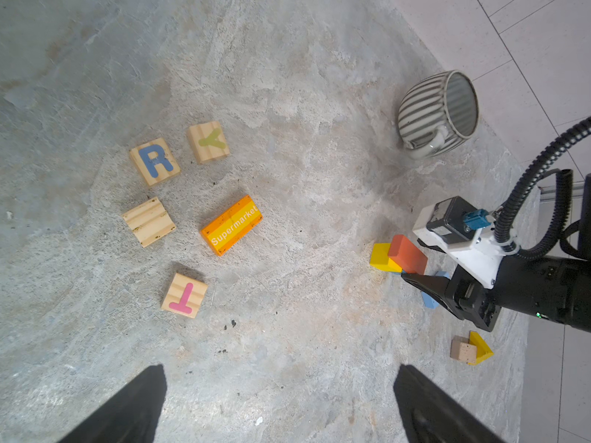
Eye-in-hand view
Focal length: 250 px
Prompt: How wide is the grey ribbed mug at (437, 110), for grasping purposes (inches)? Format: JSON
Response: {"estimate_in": 4.6}

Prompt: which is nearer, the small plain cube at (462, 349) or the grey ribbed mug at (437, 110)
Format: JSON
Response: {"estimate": "grey ribbed mug"}

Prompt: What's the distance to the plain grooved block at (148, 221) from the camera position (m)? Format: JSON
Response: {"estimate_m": 0.205}

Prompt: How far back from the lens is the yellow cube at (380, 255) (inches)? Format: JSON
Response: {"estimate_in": 13.3}

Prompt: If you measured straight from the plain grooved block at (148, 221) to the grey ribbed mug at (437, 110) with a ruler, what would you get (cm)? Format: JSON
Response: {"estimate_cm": 36.2}

